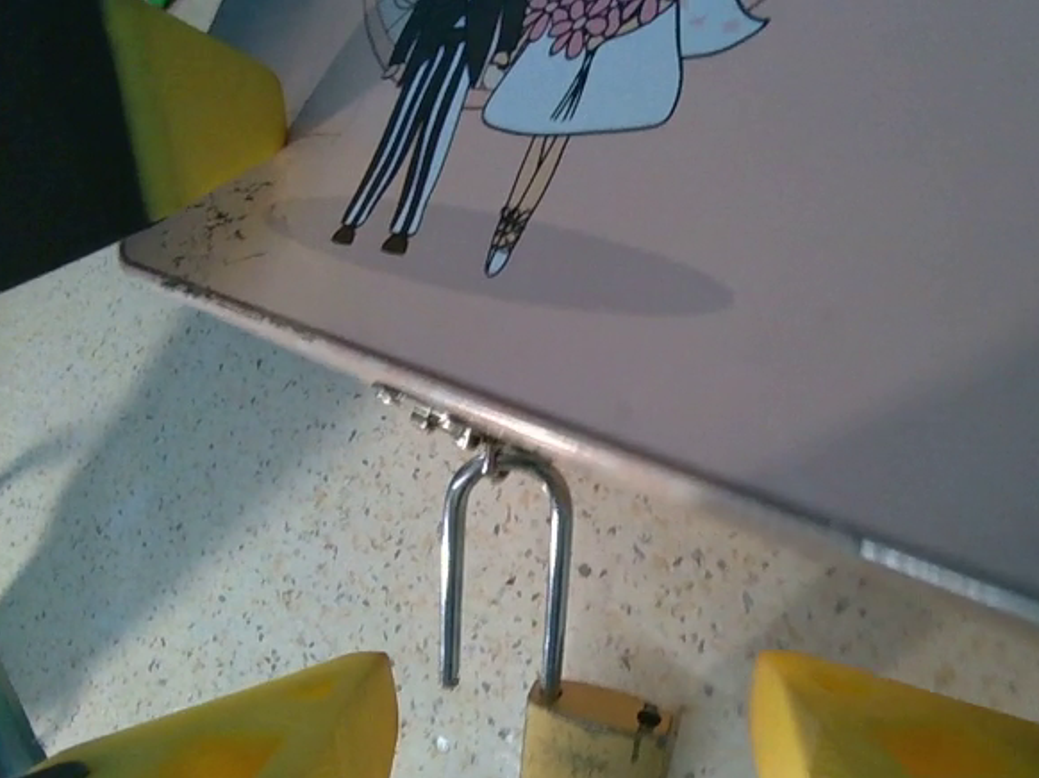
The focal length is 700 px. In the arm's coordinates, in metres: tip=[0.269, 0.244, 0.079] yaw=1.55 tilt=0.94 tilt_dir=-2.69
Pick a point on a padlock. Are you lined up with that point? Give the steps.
Padlock: pixel (597, 741)
Going straight down, the gripper lands at: (744, 683)
Error right in the image: about -0.024 m
Error up in the image: about -0.011 m
Image right, in the arm's axes = (cos(yaw), sin(yaw)) = (cos(1.55), sin(1.55)) = (0.021, 1.000)
Image up, in the arm's axes = (-sin(yaw), cos(yaw)) = (-1.000, 0.021)
Move = error right * image right + error up * image up = -0.024 * (0.021, 1.000) + (-0.011) * (-1.000, 0.021) = (0.010, -0.024) m
New position = tip + move = (0.269, 0.244) + (0.010, -0.024) = (0.279, 0.220) m
Distance to move = sqrt(0.010^2 + (-0.024)^2) = 0.026 m
Lined up (within 0.02 m)? 0.026 >= 0.02, so no
